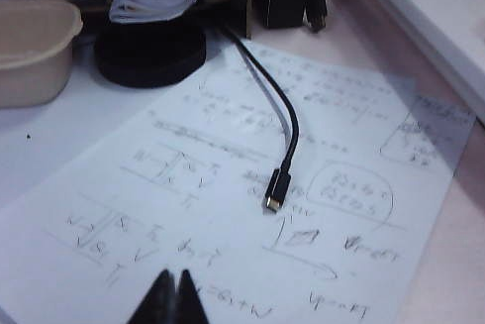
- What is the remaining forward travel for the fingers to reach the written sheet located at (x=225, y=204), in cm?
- 13.8 cm or so.
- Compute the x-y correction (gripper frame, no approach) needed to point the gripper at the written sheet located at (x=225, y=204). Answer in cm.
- It's 0.9 cm right and 11.2 cm down.
